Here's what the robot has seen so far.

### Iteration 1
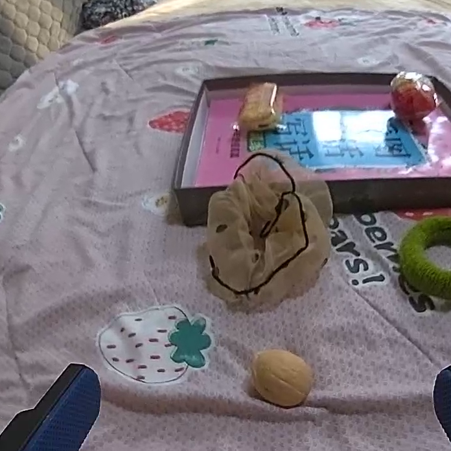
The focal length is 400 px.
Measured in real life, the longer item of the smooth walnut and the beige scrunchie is the beige scrunchie.
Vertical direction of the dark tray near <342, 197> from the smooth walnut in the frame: up

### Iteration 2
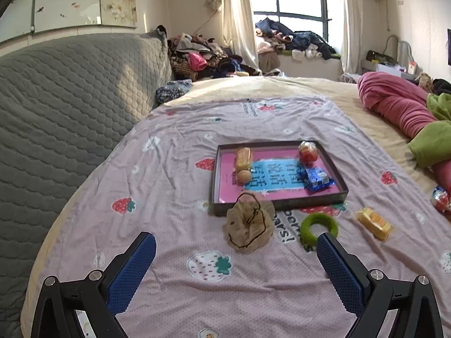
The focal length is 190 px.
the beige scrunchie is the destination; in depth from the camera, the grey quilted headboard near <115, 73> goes closer
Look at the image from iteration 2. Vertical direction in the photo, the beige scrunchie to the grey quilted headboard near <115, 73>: up.
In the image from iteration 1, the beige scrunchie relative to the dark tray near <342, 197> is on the left.
